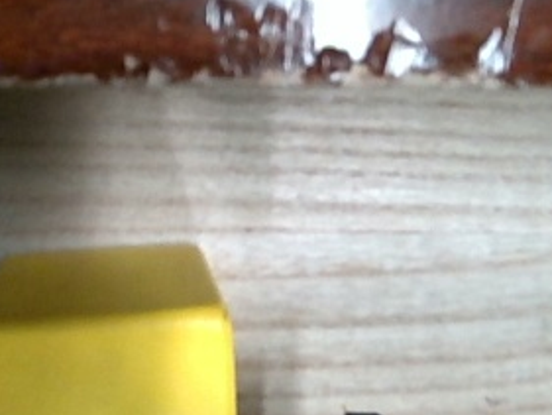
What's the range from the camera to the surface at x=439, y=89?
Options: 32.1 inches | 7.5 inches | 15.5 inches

7.5 inches

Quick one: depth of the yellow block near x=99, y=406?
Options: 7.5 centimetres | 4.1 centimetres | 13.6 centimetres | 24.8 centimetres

13.6 centimetres

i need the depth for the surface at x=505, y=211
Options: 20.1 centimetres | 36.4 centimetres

20.1 centimetres

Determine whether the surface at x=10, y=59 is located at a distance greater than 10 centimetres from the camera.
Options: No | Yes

No

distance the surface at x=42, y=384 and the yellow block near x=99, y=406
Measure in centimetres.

1.1 centimetres.

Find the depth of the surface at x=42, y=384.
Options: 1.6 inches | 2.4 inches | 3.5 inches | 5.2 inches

5.2 inches

